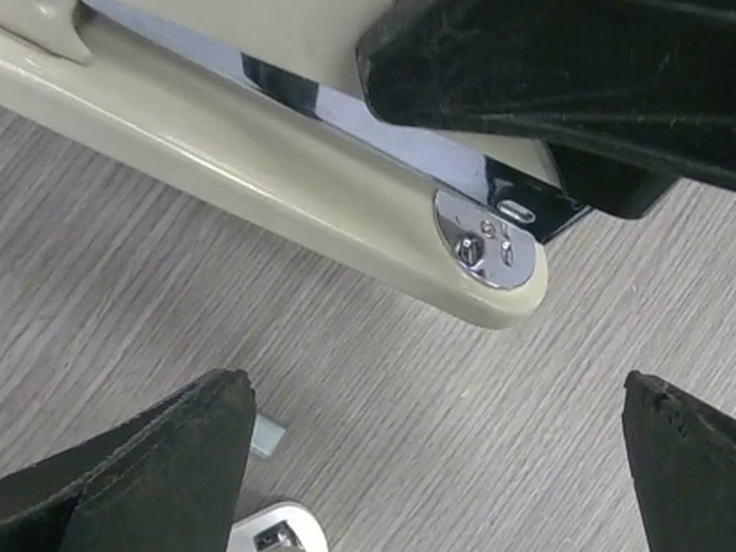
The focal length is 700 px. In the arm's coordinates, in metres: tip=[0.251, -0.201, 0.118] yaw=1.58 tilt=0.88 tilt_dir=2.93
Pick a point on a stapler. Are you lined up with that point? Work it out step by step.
Stapler: at (236, 136)
Where the gripper would land if lowered vertically: (363, 345)
Error right in the picture ~ -0.040 m
Error up in the picture ~ 0.047 m
Picture right, in the arm's axes = (cos(yaw), sin(yaw)) = (cos(1.58), sin(1.58)) = (-0.009, 1.000)
Picture up, in the arm's axes = (-sin(yaw), cos(yaw)) = (-1.000, -0.009)
Move = error right * picture right + error up * picture up = -0.040 * (-0.009, 1.000) + 0.047 * (-1.000, -0.009) = (-0.047, -0.040) m
New position = tip + move = (0.251, -0.201) + (-0.047, -0.040) = (0.204, -0.241) m
Distance to move = sqrt((-0.047)**2 + (-0.040)**2) = 0.062 m
Lined up (within 0.02 m)? 0.062 >= 0.02, so no
